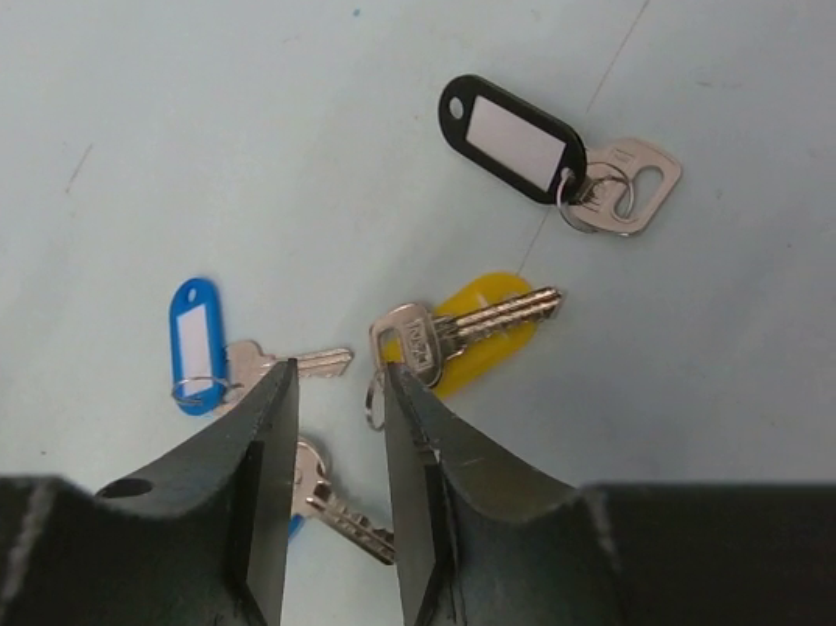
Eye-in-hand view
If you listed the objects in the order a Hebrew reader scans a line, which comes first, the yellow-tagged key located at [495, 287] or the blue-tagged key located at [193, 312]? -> the yellow-tagged key
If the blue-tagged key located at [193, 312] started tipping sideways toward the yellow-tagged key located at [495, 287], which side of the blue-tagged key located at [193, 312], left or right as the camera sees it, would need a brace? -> right
